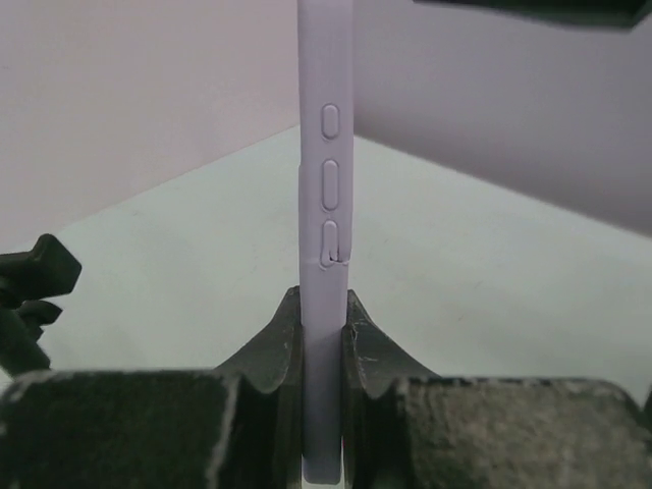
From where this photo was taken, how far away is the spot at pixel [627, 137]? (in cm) approximately 51.8 cm
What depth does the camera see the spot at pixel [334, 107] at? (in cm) approximately 8.6 cm
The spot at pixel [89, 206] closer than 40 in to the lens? yes
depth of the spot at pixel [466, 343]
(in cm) approximately 39.9 cm
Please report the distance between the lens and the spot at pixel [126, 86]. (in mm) approximately 583 mm
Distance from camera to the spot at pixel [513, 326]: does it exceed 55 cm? no
